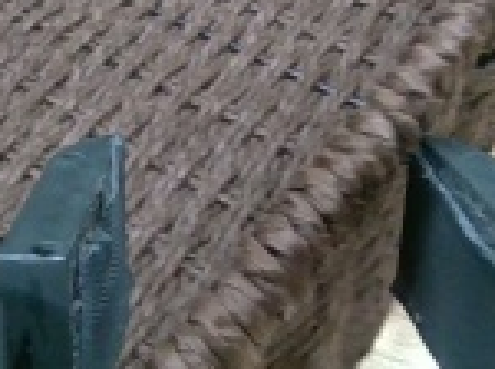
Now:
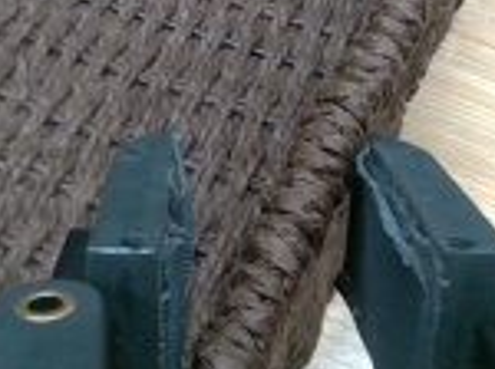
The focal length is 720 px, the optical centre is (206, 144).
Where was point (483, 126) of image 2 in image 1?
out of view
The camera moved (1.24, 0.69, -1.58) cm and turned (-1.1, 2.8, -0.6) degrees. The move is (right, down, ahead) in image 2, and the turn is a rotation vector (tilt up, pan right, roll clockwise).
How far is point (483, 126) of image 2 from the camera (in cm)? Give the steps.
In image 1: out of view, so can't triangulate
Estimated depth ≈ 24.5 cm
